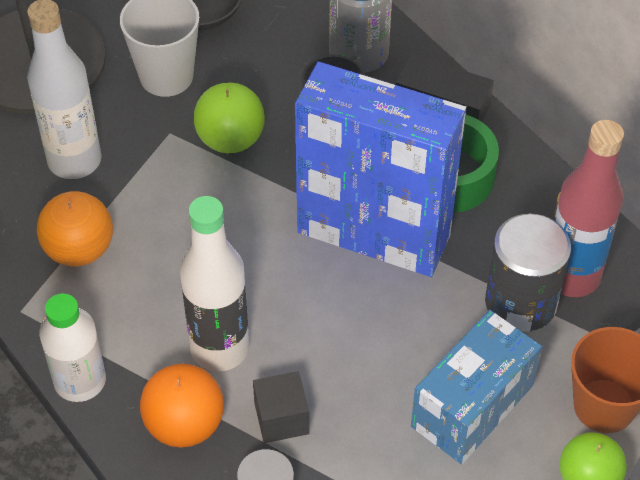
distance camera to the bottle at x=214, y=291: 1.39 m
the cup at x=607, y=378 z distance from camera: 1.49 m
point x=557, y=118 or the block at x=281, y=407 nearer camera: The block at x=281, y=407
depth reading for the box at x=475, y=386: 1.40 m
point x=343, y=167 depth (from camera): 1.48 m
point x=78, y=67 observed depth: 1.53 m
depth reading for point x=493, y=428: 1.46 m
